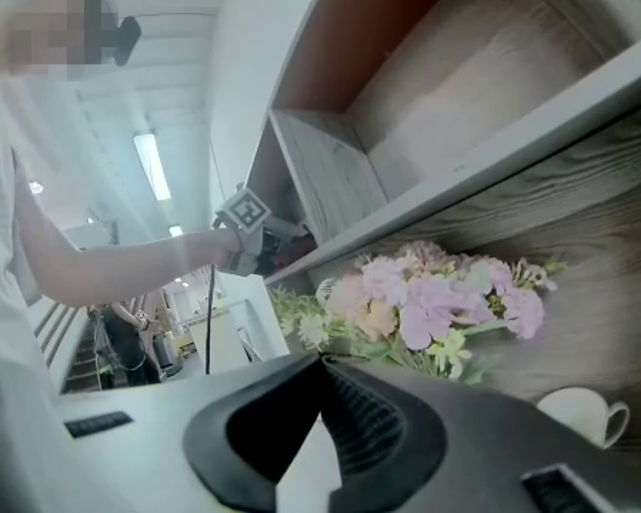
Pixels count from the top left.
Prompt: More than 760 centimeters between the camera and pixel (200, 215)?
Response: No.

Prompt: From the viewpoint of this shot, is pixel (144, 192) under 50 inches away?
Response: No.

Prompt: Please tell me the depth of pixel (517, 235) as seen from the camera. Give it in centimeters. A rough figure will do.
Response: 16 centimeters or so.

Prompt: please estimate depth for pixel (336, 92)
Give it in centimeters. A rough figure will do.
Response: That's 26 centimeters.

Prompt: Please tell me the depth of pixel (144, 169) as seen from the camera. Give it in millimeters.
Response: The depth is 1737 millimeters.

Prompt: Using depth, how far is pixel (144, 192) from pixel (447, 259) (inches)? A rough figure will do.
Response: I get 136 inches.

